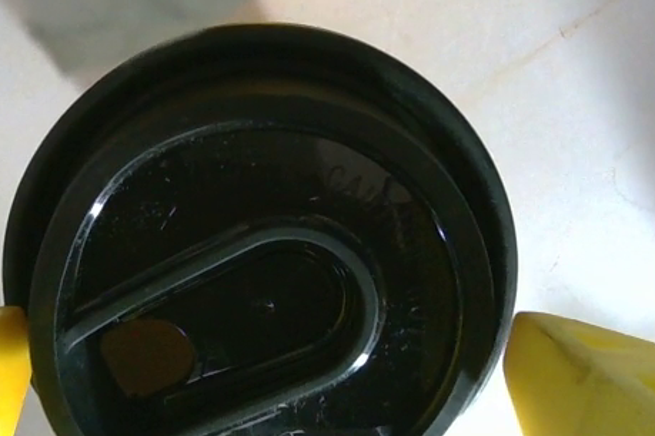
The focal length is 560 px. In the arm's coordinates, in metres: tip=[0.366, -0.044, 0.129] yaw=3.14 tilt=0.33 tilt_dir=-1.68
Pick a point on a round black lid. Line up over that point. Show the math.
Round black lid: pixel (266, 295)
Going straight down, the gripper lands at: (270, 335)
Error right in the picture ≈ -0.001 m
Error up in the picture ≈ 0.007 m
Picture right, in the arm's axes = (cos(yaw), sin(yaw)) = (cos(3.14), sin(3.14)) = (-1.000, 0.002)
Picture up, in the arm's axes = (-sin(yaw), cos(yaw)) = (-0.002, -1.000)
Move = error right × picture right + error up × picture up = -0.001 × (-1.000, 0.002) + 0.007 × (-0.002, -1.000) = (0.001, -0.007) m
New position = tip + move = (0.366, -0.044) + (0.001, -0.007) = (0.367, -0.051) m
Length of the move = √(0.001² + (-0.007)²) = 0.007 m
Lined up before moving (within 0.02 m)? 0.007 < 0.02, so yes
